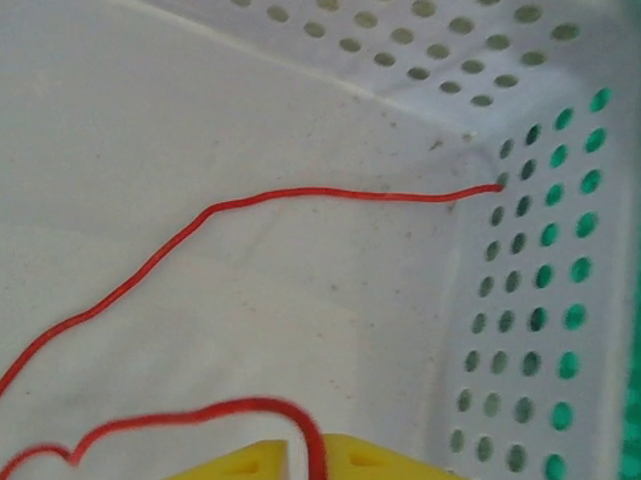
Which is nearer to the camera, would you say: pixel [640, 458] or pixel [337, 286]?
=> pixel [640, 458]
